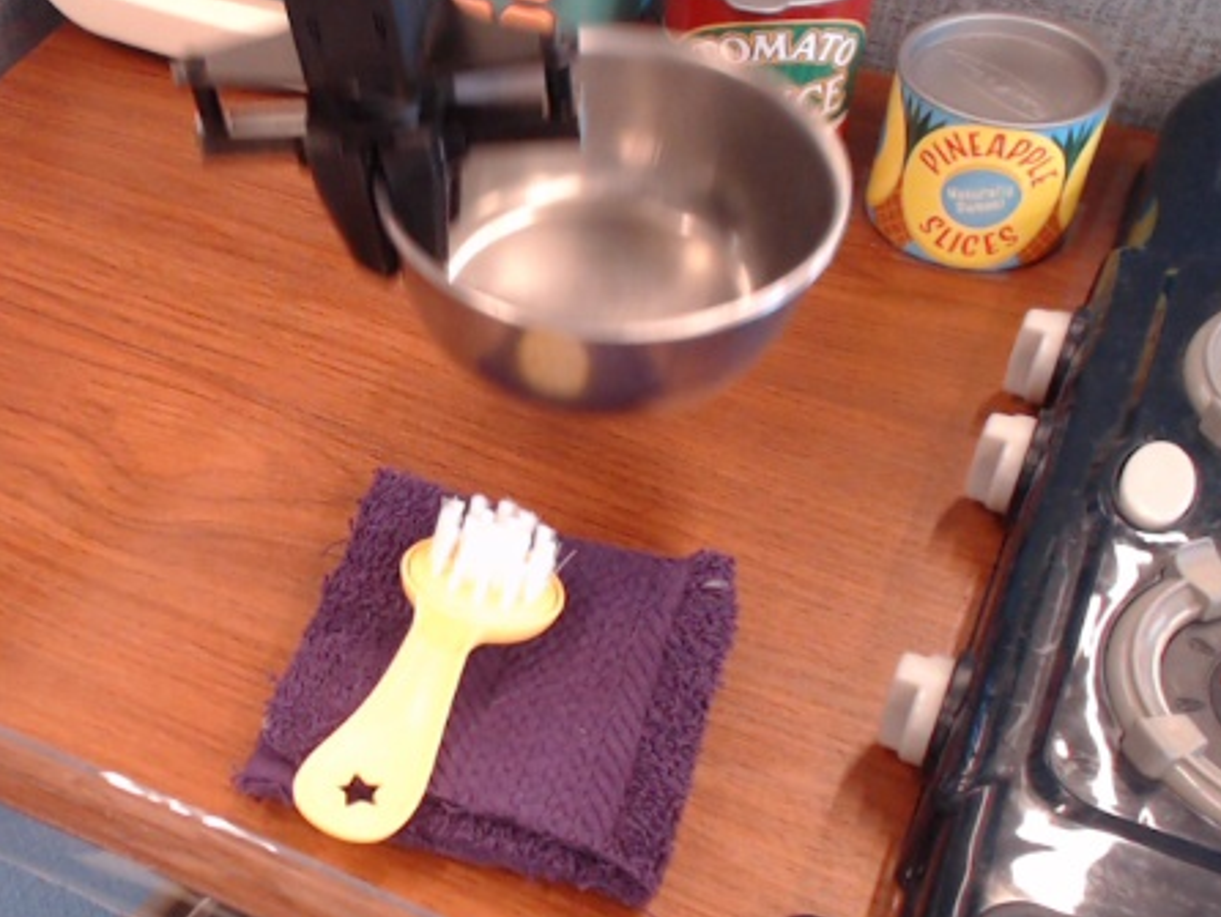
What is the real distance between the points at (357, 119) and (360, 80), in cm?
2.1
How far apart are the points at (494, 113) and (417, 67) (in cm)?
2.4
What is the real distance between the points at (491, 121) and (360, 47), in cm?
3.9
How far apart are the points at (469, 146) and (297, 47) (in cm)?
5.0
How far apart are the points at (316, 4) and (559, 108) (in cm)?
6.5
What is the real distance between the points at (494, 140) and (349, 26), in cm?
4.9
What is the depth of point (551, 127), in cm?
41.2
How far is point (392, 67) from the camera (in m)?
0.399
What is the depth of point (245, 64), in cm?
41.6
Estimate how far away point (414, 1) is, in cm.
39.6
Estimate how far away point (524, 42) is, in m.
0.397
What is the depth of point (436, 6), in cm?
41.6
